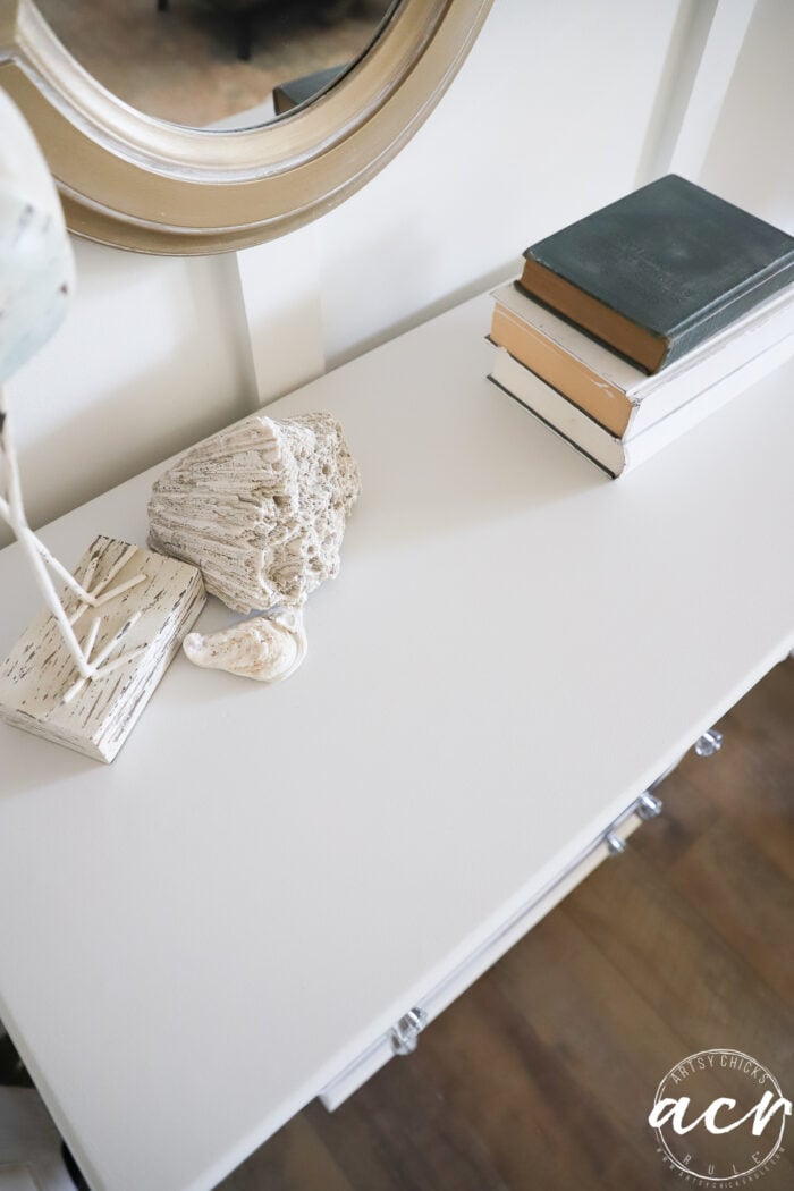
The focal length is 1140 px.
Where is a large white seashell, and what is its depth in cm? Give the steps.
Pixel: (259, 508)
Endpoints: (175, 556), (349, 454)
Apparent span = sqrt((349 - 175)^2 + (556 - 454)^2) = 202 px
True span ≈ 15.6 cm
Depth = focal length * true span / apparent span = 1140 * 15.6 / 202 = 88.0 cm
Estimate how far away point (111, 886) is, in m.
0.789
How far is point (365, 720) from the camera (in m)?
0.861
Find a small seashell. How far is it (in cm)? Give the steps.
Pixel: (253, 647)
Endpoints: (186, 652), (305, 642)
Apparent span = sqrt((305 - 186)^2 + (652 - 642)^2) = 119 px
True span ≈ 9.2 cm
Depth = focal length * true span / apparent span = 1140 * 9.2 / 119 = 88.1 cm
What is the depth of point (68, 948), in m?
0.766
